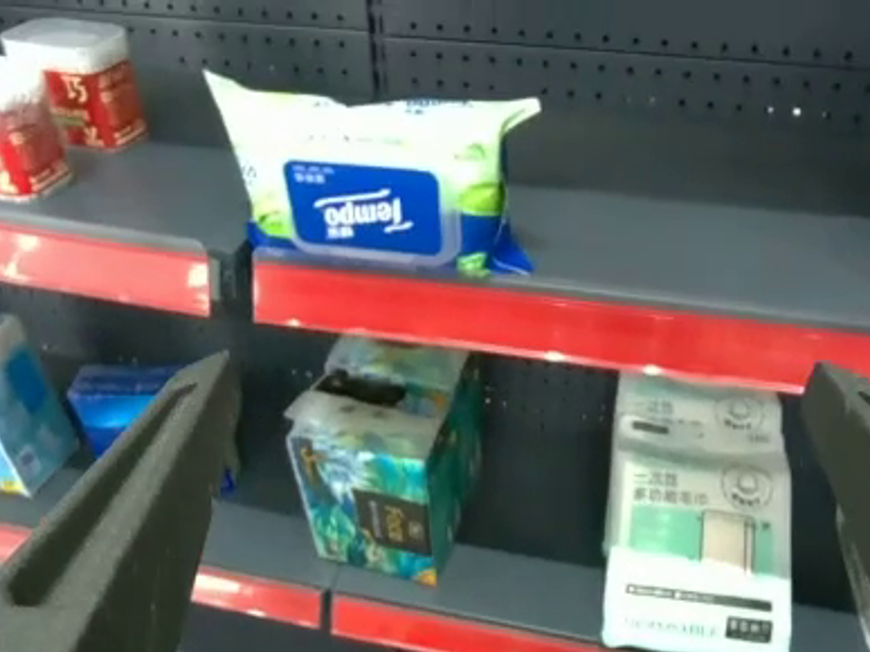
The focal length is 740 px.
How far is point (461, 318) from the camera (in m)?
0.461
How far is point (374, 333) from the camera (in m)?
0.473
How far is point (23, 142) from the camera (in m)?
0.494
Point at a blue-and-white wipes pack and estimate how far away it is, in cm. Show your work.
Pixel: (369, 176)
Endpoints: (360, 259), (373, 105)
Size in the image = √((373 - 360)² + (259 - 105)²) = 155 px
Actual size ≈ 9.0 cm
Depth = focal length · actual size / size in the image = 740 · 9.0 / 155 = 43.0 cm
